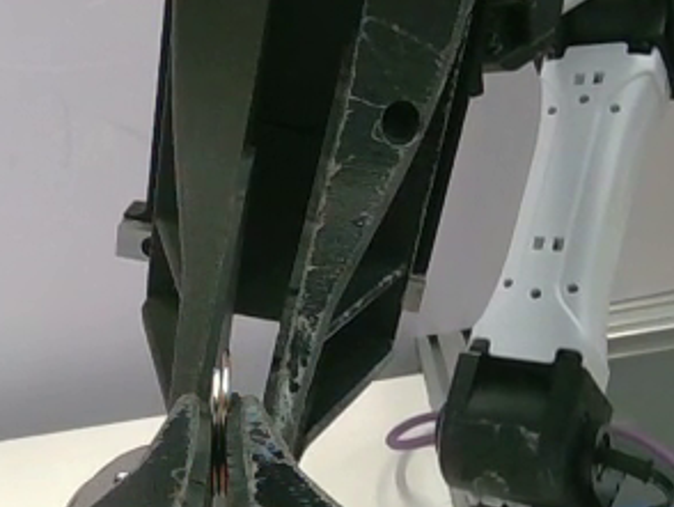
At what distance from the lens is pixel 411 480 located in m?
0.633

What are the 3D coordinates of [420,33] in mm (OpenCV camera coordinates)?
(16, -42, 179)

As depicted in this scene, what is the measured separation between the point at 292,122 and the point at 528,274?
31.8cm

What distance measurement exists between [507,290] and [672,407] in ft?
0.934

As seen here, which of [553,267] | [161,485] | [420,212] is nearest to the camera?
[161,485]

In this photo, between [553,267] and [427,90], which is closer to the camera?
[427,90]

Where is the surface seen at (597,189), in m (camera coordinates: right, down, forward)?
(0.134, -0.033, 0.489)

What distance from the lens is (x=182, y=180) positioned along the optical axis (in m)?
0.177

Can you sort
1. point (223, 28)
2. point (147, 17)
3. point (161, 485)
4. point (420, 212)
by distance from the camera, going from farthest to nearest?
point (147, 17) → point (420, 212) → point (223, 28) → point (161, 485)

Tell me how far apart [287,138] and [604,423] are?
34.7cm

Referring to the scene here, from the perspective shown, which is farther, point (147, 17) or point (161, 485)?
point (147, 17)

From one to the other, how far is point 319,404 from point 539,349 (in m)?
0.292

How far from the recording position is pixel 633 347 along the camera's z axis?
0.766 meters

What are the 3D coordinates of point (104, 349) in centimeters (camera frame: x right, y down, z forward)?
(-21.2, 8.8, 79.9)

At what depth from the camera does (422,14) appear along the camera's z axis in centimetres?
17.9

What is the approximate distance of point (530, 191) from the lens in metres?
0.502

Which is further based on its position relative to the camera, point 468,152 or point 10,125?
point 468,152

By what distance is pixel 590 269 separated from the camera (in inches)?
18.85

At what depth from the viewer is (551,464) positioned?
440 mm

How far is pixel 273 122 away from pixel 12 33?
0.567m

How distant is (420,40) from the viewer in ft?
0.589

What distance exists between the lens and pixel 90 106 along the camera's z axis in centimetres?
70.8

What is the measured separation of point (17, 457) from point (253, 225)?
2.072ft
